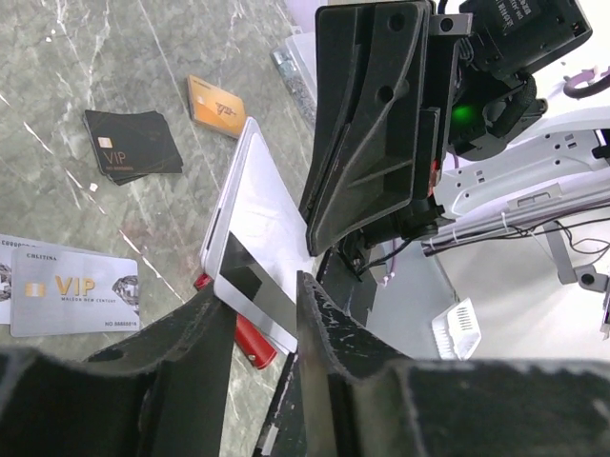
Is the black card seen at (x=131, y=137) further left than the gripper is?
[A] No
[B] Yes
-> B
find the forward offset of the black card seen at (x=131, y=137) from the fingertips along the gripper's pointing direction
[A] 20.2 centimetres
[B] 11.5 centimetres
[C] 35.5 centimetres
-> A
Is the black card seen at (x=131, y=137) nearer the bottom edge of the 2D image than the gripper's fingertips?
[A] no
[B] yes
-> A
